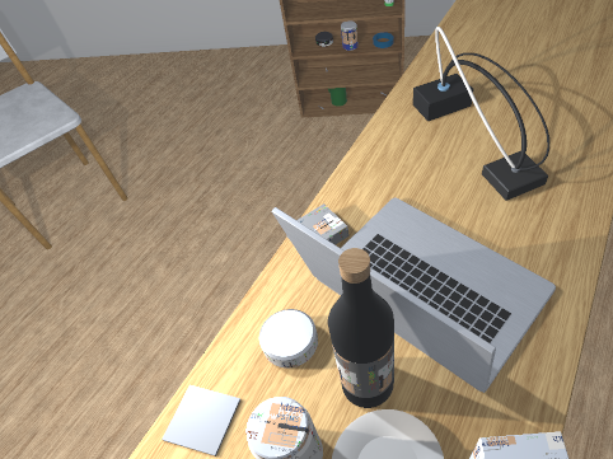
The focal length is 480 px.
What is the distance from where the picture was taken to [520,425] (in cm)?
60.8

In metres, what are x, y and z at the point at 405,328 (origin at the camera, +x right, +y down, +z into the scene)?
(0.139, 0.139, 0.654)

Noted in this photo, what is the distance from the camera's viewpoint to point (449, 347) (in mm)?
570

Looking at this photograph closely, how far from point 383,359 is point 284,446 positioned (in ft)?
0.481

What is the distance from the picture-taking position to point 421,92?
3.363ft

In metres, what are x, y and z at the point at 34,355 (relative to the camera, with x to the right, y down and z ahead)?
(-1.004, 0.479, 1.932)

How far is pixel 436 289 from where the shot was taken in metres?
0.749

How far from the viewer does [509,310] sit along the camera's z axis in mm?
706

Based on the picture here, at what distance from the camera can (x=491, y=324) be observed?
69.6 centimetres

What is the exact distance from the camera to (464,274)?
0.761 meters

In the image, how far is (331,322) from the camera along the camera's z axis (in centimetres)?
53.5

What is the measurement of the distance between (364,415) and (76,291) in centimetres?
177.4

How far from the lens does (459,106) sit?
40.67 inches

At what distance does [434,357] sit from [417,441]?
122 millimetres

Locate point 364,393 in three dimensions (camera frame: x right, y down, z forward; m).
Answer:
(0.078, 0.216, 0.616)
